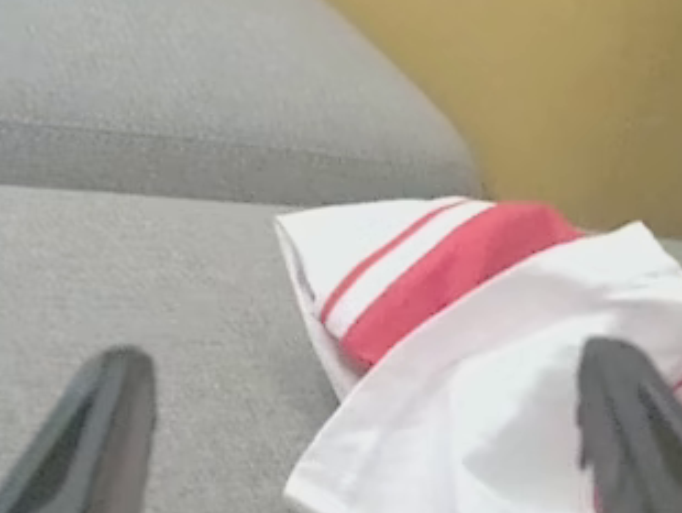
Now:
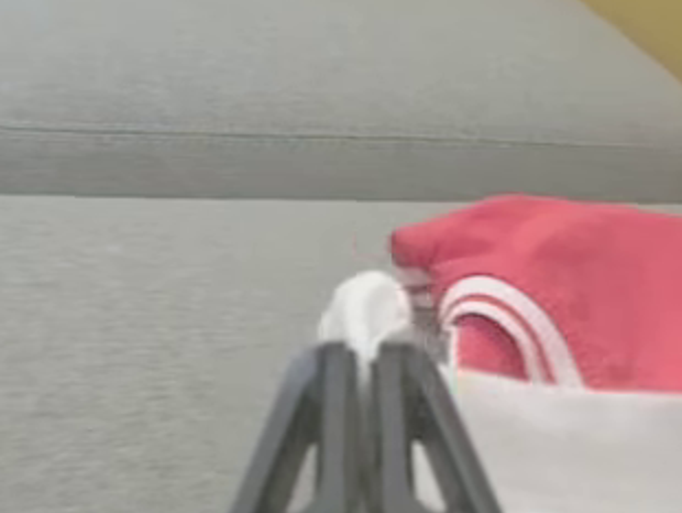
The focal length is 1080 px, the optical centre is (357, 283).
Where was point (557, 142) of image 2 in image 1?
[310, 150]
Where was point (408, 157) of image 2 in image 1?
[161, 155]
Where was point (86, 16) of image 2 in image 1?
out of view
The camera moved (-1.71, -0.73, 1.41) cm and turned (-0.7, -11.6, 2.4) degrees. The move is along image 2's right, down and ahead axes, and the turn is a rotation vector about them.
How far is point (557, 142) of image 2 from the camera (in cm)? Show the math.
In image 1: (310, 150)
Lens distortion: small
Without the rotation = (310, 150) rotated by (0.7, 11.6, -2.4) degrees = (524, 132)
Parallax in x = 524 − 557 = -33 px
Pixels from centre = 524 − 357 = 167 px
Depth = (focal length × move right − pixels from centre × move ahead) / parallax = (1080 × (-1.71) − 167 × 1.41) / (-33) = (-1846.8 − 235.47) / (-33) = -2082.27 / (-33) = 63.1 cm
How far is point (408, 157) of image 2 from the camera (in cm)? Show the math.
In image 1: (161, 155)
Lens distortion: small
Without the rotation = (161, 155) rotated by (0.7, 11.6, -2.4) degrees = (376, 147)
Parallax in x = 376 − 408 = -32 px
Pixels from centre = 376 − 357 = 19 px
Depth = (focal length × move right − pixels from centre × move ahead) / parallax = (1080 × (-1.71) − 19 × 1.41) / (-32) = (-1846.8 − 26.79) / (-32) = -1873.59 / (-32) = 58.5 cm
